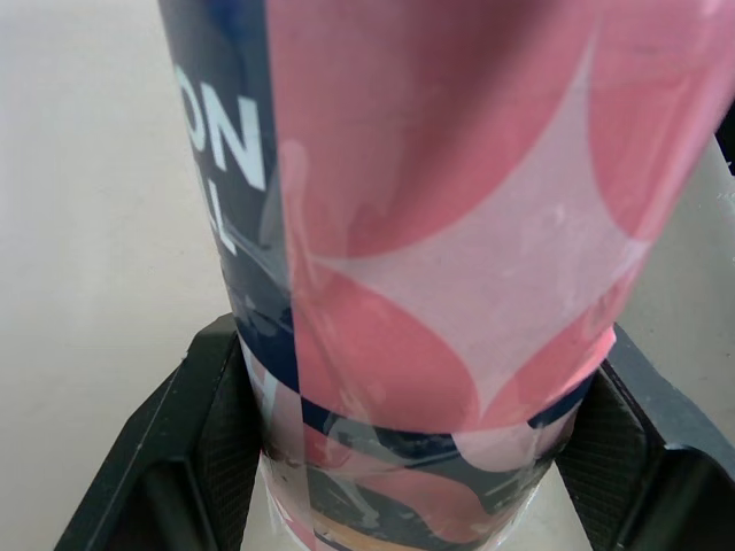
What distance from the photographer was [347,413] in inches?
2.24

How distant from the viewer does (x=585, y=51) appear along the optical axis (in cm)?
4.1

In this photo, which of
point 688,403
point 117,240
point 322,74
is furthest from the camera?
point 117,240

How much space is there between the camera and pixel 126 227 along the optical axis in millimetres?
132

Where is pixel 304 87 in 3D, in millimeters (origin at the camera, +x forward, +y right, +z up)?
(43, -6, 18)

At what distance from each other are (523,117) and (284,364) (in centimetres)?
4.0

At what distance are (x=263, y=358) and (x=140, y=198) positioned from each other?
0.328 feet

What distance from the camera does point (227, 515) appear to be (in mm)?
66

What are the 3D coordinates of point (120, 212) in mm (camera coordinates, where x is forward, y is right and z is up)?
(134, -74, 19)

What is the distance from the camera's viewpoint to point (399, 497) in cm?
6.2

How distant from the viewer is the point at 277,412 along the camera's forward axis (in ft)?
0.211

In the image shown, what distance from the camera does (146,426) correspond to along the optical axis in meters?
0.060

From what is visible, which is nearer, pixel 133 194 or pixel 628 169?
pixel 628 169

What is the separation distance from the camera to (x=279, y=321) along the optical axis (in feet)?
0.180

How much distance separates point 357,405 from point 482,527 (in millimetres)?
33

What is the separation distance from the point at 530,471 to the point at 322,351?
0.125ft

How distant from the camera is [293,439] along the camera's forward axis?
0.065 m

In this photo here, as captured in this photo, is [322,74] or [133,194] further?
[133,194]

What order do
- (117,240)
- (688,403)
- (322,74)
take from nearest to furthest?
(322,74) → (688,403) → (117,240)

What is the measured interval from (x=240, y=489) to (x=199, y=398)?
0.74 inches

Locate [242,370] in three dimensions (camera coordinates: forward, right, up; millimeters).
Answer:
(71, -20, -15)

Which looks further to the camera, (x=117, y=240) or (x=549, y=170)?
(x=117, y=240)

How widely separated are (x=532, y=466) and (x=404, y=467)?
21 mm
